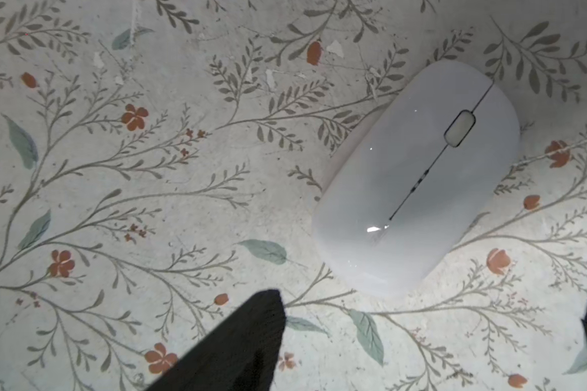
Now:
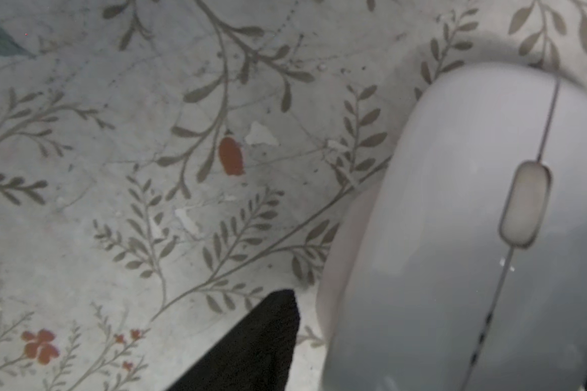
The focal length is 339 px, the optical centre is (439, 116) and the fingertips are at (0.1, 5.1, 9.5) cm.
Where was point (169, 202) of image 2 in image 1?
[265, 63]
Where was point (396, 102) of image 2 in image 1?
[415, 62]
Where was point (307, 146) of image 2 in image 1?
[358, 65]
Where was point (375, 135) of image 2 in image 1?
[397, 74]
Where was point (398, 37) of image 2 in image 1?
[429, 30]
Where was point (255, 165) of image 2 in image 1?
[325, 63]
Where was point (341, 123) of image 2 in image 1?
[382, 61]
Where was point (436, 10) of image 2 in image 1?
[453, 26]
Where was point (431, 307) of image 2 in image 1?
[400, 154]
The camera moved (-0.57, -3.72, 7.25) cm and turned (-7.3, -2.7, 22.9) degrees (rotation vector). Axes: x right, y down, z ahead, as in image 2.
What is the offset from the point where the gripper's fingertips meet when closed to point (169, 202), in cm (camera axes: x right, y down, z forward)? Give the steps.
In image 1: (265, 63)
Lens distortion: small, but non-square pixels can throw off triangulation
Estimated depth: about 10.4 cm
Right of the camera = (x - centre x) * depth / focal length = (169 - 439) * 10.4 / 339 = -8.3 cm
Down from the camera = (y - centre y) * depth / focal length = (202 - 116) * 10.4 / 339 = 2.6 cm
From the fingertips = (right, down, depth) - fingertips = (-8.3, 2.6, 10.4) - (0.1, 5.1, 9.5) = (-8.4, -2.5, 0.9) cm
Is that point where the fingertips would close? no
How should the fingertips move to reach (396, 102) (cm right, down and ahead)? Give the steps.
In image 1: (415, 62)
Lens distortion: small
With the camera's turn undone = (415, 62) rotated by (7.3, 2.7, -22.9) degrees = (402, 29)
Shift in y = 29 - 102 = -73 px
Pixels from centre = 29 - 116 = -87 px
Depth = (focal length * move down - pixels from centre * move ahead) / shift = (339 * (-3.72) - (-87) * 7.25) / (-73) = (-1261.08 - (-630.75)) / (-73) = -630.33 / (-73) = 8.6 cm
Right of the camera = (x - centre x) * depth / focal length = (396 - 439) * 8.6 / 339 = -1.1 cm
Down from the camera = (y - centre y) * depth / focal length = (102 - 116) * 8.6 / 339 = -0.4 cm
From the fingertips = (right, down, depth) - fingertips = (-1.1, -0.4, 8.6) - (0.1, 5.1, 9.5) = (-1.2, -5.5, -0.9) cm
Is that point where the fingertips would close? no
